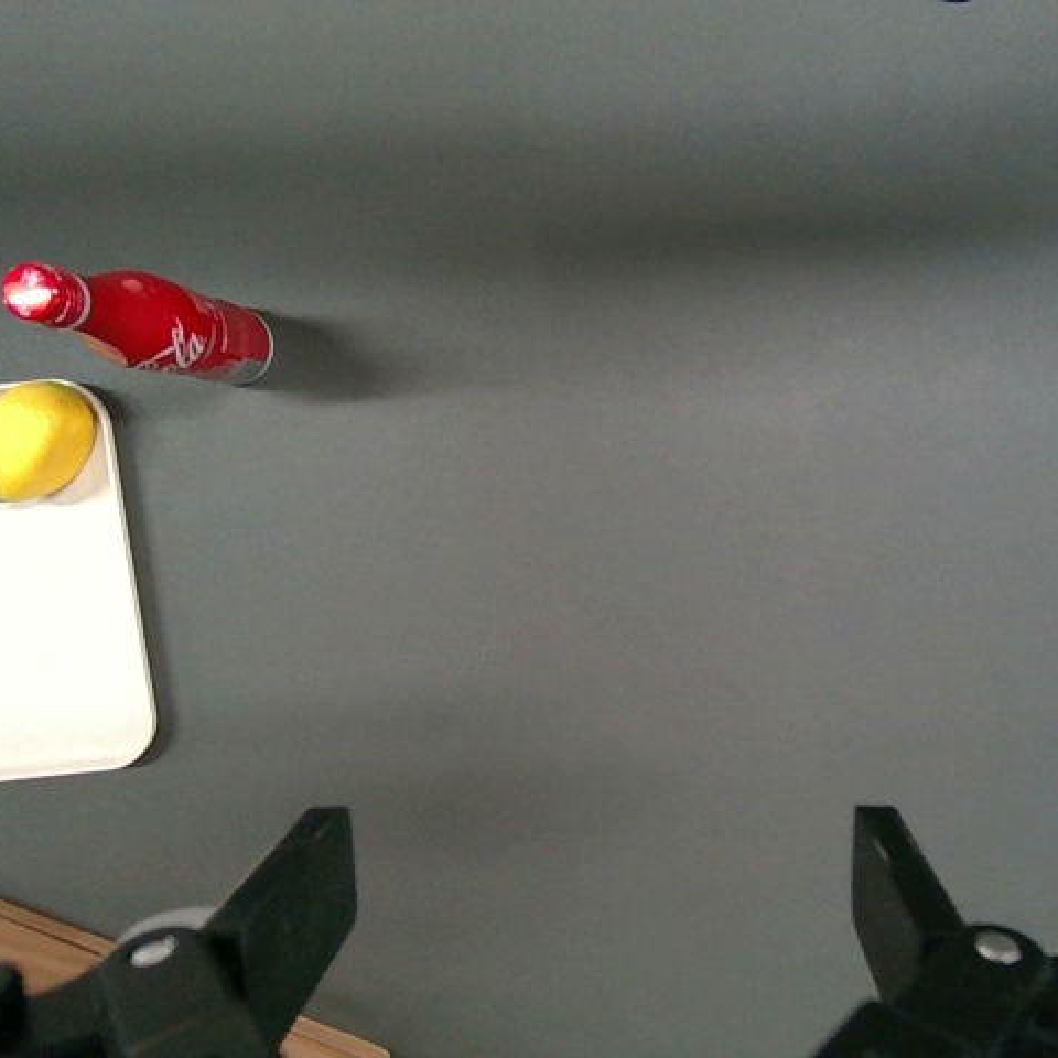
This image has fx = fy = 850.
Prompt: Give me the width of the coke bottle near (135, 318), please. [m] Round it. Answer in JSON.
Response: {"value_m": 0.05}

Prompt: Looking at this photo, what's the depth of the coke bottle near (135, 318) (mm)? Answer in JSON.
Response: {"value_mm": 440}

